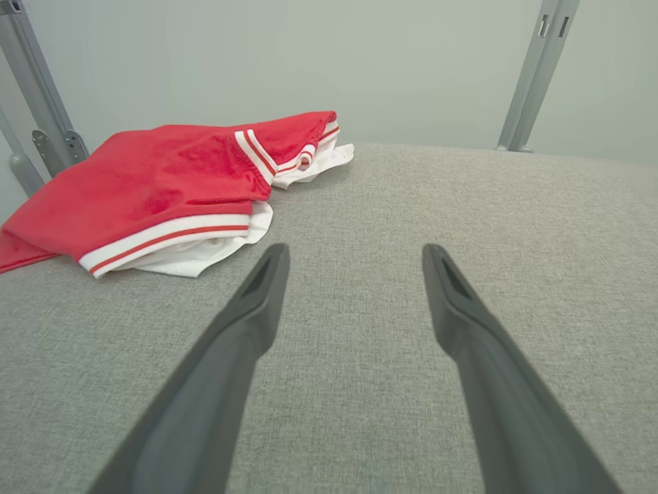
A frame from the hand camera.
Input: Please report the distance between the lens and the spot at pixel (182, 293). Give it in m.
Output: It's about 0.21 m away.
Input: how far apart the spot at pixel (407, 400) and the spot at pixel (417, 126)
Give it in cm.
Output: Close to 61 cm.
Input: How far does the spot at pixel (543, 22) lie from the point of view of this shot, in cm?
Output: Estimated at 55 cm.
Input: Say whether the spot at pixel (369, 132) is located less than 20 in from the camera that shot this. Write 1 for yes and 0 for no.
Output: 0
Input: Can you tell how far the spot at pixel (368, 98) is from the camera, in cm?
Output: The camera is 63 cm from the spot at pixel (368, 98).
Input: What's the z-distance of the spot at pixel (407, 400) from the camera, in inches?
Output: The depth is 6 in.
